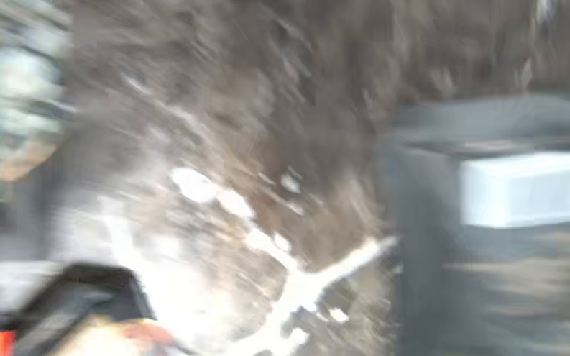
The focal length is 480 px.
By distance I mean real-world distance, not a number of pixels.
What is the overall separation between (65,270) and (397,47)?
180 millimetres

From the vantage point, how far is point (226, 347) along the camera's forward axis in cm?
21.0

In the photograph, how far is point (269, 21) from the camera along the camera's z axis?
0.683ft

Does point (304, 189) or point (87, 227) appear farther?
point (304, 189)

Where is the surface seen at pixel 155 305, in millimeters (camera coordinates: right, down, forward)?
(-53, 48, 191)

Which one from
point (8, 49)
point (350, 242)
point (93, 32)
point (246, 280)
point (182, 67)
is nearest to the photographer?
point (8, 49)

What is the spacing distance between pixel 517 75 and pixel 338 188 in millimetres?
131

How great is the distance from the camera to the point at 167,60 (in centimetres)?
18.4

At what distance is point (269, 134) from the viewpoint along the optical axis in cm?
21.3

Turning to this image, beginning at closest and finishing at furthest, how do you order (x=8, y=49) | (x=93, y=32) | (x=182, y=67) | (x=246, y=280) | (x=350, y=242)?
(x=8, y=49)
(x=93, y=32)
(x=182, y=67)
(x=246, y=280)
(x=350, y=242)

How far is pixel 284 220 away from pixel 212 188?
38 mm

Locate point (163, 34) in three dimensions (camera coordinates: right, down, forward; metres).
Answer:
(-0.048, -0.053, 0.182)

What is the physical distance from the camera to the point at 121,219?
0.587ft

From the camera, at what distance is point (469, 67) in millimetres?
278

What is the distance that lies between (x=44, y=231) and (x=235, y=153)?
82 millimetres

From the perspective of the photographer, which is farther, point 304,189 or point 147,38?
point 304,189

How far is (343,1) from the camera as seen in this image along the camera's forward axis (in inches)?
9.02

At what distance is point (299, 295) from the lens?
0.754ft

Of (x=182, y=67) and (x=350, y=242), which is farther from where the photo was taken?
(x=350, y=242)

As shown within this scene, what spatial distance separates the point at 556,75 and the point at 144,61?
0.814 feet

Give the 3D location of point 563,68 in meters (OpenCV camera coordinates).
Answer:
(0.155, -0.060, 0.321)

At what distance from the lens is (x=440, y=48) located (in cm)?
26.5

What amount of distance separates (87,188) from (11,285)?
0.042 meters
